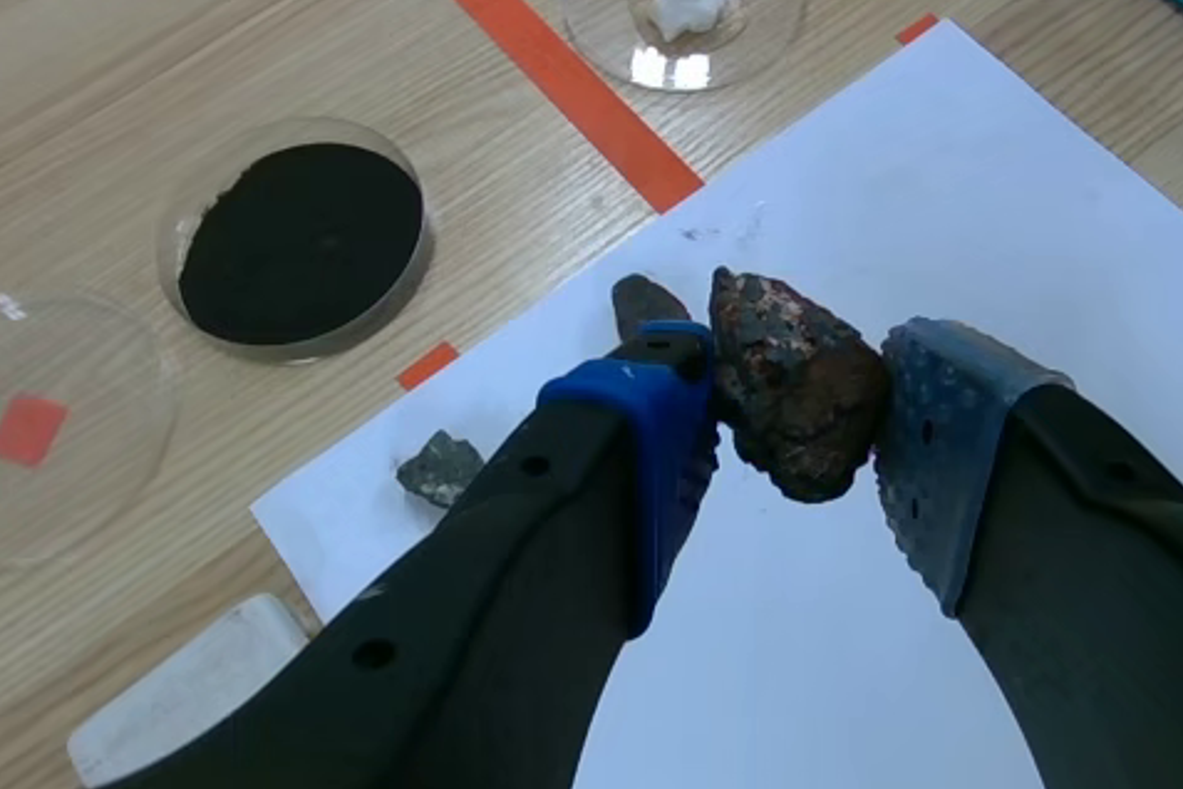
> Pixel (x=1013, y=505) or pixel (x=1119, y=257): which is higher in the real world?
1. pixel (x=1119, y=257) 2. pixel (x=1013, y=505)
2
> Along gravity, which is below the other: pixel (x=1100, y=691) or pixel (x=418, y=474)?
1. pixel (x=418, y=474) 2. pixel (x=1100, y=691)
1
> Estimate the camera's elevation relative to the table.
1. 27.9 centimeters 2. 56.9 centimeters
1
